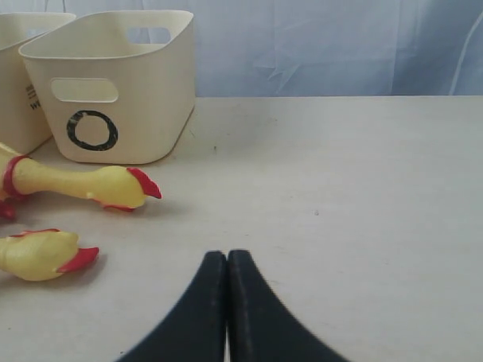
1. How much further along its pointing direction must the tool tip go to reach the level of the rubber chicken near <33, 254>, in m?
That'd be 0.196 meters.
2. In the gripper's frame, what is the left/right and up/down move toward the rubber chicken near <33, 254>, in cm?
Shift 16.5 centimeters left and 11.2 centimeters down.
